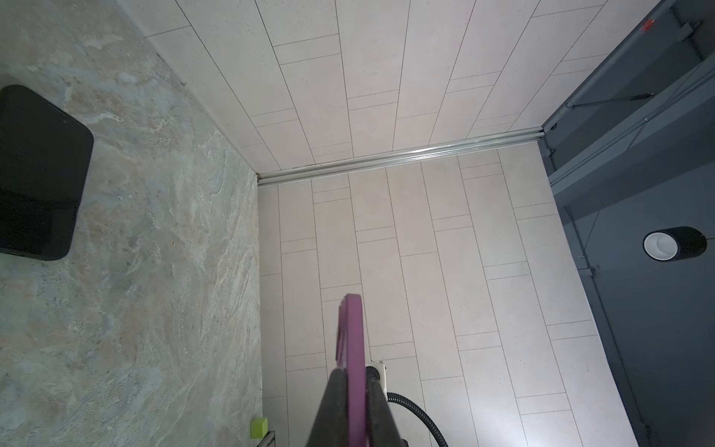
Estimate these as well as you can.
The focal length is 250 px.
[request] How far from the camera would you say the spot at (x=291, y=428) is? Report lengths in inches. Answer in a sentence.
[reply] The camera sees the spot at (x=291, y=428) at a depth of 27.3 in.
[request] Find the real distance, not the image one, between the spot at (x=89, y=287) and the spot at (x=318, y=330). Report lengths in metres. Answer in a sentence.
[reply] As the crow flies, the spot at (x=89, y=287) to the spot at (x=318, y=330) is 0.554 m.
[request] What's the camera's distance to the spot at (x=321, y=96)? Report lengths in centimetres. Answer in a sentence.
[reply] The range from the camera to the spot at (x=321, y=96) is 60.3 cm.
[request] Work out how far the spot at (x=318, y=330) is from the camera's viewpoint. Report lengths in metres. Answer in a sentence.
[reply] The spot at (x=318, y=330) lies at roughly 0.753 m from the camera.
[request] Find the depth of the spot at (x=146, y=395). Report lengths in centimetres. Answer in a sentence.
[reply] From the viewpoint of this photo, the spot at (x=146, y=395) is 33.5 cm away.
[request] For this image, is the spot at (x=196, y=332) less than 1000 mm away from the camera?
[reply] yes
